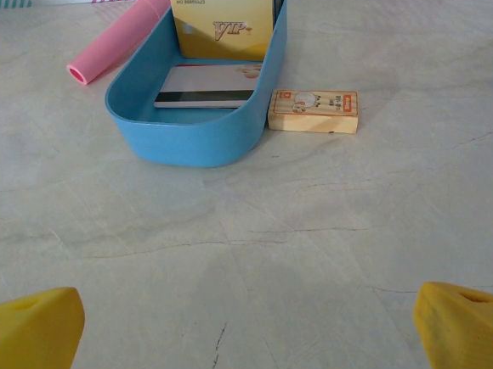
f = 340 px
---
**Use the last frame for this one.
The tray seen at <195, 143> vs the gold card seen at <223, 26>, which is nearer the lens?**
the tray

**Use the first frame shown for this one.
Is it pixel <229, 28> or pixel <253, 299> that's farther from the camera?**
pixel <229, 28>

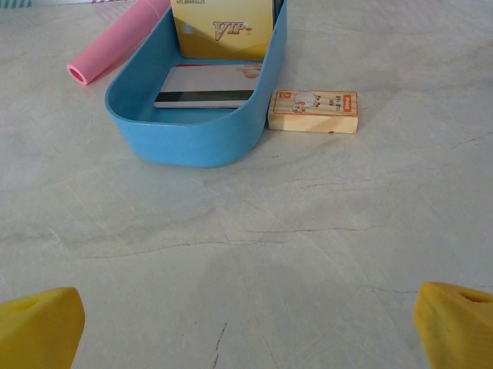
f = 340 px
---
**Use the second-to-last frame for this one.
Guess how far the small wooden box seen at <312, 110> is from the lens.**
around 23 cm

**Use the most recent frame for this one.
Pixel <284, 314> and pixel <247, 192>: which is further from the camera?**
pixel <247, 192>

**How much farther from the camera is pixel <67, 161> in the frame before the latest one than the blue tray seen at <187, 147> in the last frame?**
4 cm

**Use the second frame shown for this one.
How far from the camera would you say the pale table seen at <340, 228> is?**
around 19 cm

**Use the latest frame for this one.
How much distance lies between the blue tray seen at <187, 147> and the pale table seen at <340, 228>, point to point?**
around 10 cm

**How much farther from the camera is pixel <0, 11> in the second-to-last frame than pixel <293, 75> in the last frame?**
17 cm

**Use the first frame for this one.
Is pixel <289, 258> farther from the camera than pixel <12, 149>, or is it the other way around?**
pixel <12, 149>

